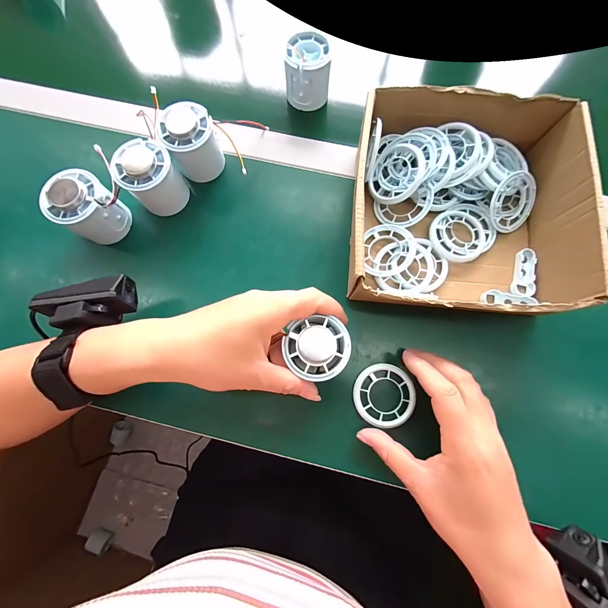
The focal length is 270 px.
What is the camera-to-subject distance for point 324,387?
26.4 centimetres

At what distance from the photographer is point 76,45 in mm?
1301

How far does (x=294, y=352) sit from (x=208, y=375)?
6.7 cm

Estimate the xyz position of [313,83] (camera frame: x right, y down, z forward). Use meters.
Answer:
(0.011, -0.246, 0.305)

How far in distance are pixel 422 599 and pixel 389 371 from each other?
36.3 cm

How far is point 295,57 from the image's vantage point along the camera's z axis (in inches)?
11.56

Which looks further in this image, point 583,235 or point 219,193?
point 219,193

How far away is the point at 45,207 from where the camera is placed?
0.25m

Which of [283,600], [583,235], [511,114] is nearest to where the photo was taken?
[283,600]

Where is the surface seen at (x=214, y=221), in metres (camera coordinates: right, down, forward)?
(-0.102, -0.093, 0.311)

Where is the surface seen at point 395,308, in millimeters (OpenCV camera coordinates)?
(93, 4, 277)

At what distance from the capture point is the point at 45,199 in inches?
9.80

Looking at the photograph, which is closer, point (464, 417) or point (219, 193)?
point (464, 417)

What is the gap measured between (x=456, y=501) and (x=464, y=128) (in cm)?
32.4

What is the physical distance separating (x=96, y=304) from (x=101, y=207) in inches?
3.98

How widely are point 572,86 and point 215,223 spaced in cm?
96.6

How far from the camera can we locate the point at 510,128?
0.927ft

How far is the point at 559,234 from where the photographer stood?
0.825 feet

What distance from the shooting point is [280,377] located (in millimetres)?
214

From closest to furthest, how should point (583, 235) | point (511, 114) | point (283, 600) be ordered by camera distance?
point (283, 600), point (583, 235), point (511, 114)

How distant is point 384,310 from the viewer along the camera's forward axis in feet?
0.92

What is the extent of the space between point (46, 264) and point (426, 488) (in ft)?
1.38

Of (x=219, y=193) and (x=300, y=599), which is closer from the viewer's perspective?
(x=300, y=599)
